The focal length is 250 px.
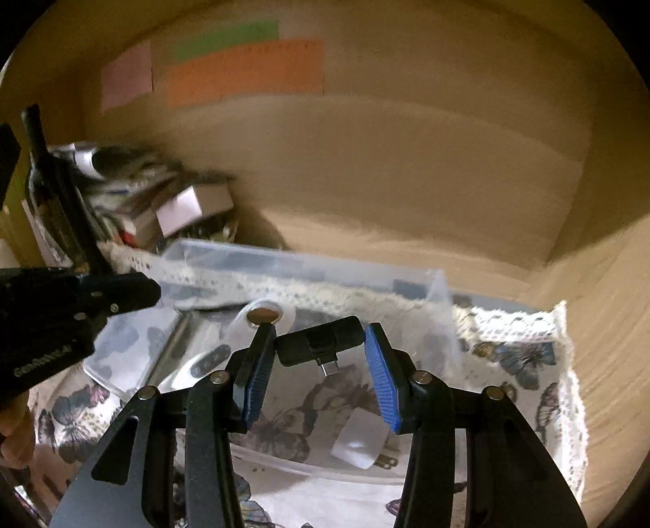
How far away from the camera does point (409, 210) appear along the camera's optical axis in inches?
10.31

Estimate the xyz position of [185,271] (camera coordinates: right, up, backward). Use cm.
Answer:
(-14.8, -0.3, -25.0)

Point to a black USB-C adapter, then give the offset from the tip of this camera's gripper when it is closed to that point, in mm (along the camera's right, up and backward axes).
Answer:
[319,345], offset (-1, 1, 16)

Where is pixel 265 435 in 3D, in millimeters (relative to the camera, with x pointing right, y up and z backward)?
(-40, -127, -158)

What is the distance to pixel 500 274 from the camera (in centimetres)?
27.3

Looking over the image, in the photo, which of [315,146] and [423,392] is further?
[315,146]

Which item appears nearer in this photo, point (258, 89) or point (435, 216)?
point (258, 89)

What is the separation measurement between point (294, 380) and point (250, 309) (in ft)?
0.233

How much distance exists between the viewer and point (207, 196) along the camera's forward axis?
10.05 inches

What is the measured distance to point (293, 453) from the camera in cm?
14.9

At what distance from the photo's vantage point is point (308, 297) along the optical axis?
0.863ft

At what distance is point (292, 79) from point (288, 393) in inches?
11.53

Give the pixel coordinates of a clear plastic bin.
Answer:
[441, 309]

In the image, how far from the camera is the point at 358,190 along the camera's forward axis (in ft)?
0.865

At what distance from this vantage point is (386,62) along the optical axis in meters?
0.167

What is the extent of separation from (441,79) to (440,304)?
205mm

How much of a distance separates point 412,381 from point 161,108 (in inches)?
15.24

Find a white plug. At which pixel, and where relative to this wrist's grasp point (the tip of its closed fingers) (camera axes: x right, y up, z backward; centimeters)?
[360,443], offset (2.5, -7.2, 0.2)

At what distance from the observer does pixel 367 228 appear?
0.953 ft

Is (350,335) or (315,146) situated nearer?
(350,335)

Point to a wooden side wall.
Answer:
[609, 325]
